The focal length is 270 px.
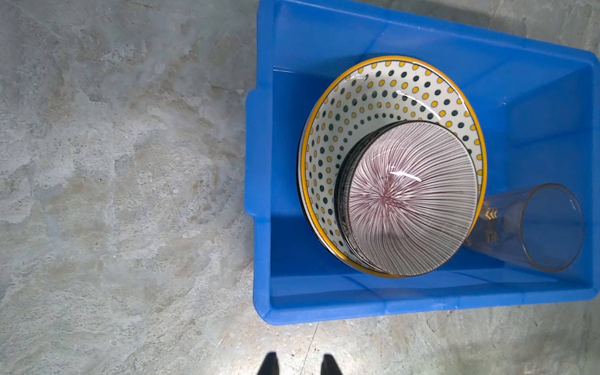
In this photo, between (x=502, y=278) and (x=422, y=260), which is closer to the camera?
(x=422, y=260)

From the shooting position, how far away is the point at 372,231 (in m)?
0.239

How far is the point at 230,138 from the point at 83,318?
0.713 feet

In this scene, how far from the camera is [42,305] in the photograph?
0.782 feet

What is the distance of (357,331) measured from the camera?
308 mm

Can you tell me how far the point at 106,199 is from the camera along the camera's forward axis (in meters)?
0.260

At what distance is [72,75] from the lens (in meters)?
0.265

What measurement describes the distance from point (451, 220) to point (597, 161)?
20.0cm

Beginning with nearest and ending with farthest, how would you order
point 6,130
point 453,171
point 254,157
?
point 254,157 → point 453,171 → point 6,130

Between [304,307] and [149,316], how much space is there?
6.69 inches

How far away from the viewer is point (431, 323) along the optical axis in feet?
1.090

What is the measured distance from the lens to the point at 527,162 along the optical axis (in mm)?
348

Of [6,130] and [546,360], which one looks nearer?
[6,130]

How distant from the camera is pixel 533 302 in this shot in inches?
9.88

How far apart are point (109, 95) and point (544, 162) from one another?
49.1cm

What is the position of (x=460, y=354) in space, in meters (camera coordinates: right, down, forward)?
(0.214, 0.208, 0.338)

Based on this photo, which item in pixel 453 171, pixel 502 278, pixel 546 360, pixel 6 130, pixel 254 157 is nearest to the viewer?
pixel 254 157

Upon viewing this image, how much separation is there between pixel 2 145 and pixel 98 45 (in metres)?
0.122

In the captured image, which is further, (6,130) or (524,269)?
(524,269)

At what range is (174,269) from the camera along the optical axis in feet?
0.879

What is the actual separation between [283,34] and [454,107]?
190mm

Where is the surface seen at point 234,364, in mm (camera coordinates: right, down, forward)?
(-71, 179, 272)

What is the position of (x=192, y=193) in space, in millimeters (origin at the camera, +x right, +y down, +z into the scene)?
(-113, 7, 279)
